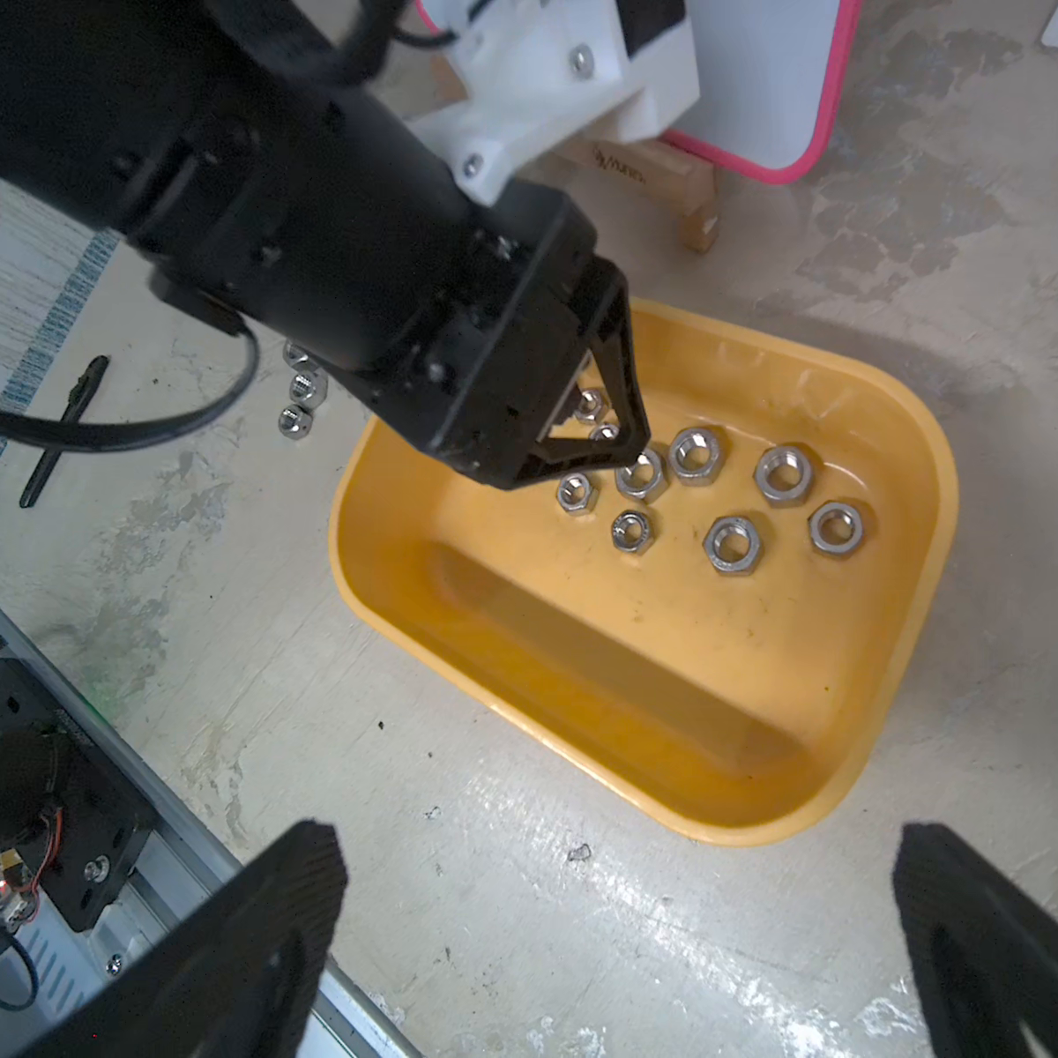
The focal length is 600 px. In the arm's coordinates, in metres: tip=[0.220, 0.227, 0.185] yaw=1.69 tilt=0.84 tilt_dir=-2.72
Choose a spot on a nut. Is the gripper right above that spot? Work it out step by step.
Nut: at (730, 541)
Spot straight below the gripper: (743, 791)
Error right in the picture ≈ -0.002 m
Error up in the picture ≈ 0.101 m
Picture right, in the arm's axes = (cos(yaw), sin(yaw)) = (cos(1.69), sin(1.69)) = (-0.119, 0.993)
Picture up, in the arm's axes = (-sin(yaw), cos(yaw)) = (-0.993, -0.119)
Move = error right × picture right + error up × picture up = -0.002 × (-0.119, 0.993) + 0.101 × (-0.993, -0.119) = (-0.100, -0.014) m
Goal = tip + move = (0.220, 0.227) + (-0.100, -0.014) = (0.120, 0.213) m
Length of the move = √((-0.100)² + (-0.014)²) = 0.101 m
Lined up (within 0.02 m)? 0.101 ≥ 0.02, so no
